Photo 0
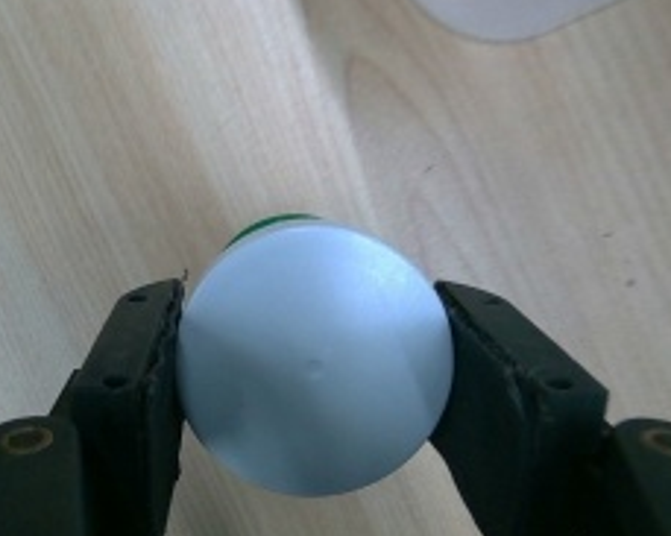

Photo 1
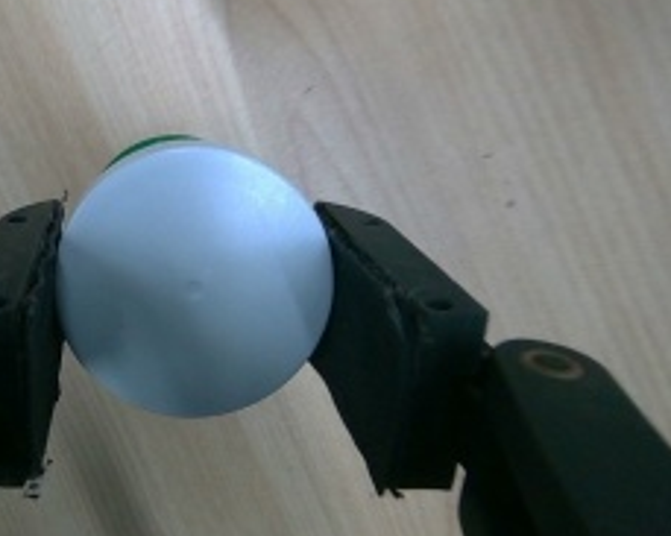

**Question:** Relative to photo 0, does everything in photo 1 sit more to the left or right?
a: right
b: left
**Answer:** b: left

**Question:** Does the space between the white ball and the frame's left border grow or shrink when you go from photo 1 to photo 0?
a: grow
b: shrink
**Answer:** a: grow

